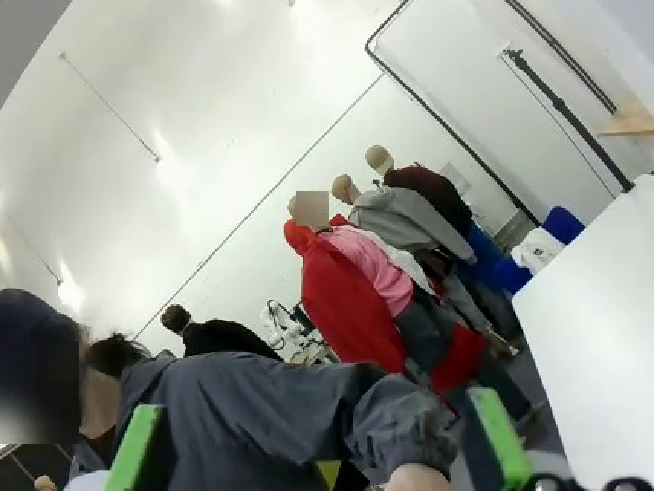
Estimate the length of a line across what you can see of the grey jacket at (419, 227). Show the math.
True span ≈ 79.0 cm
Opposite edges: (360, 194), (473, 258)
Span in the image = √((473 - 360)² + (258 - 194)²) = 130 px
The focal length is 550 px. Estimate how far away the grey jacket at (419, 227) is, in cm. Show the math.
Depth = focal length × true span / span in the image = 550 × 79.0 / 130 = 334.2 cm
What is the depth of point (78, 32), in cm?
540.0
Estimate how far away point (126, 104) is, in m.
5.501
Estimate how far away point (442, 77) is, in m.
3.340
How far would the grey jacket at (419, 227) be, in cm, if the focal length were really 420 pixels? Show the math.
Depth = focal length × true span / span in the image = 420 × 79.0 / 130 = 255.2 cm
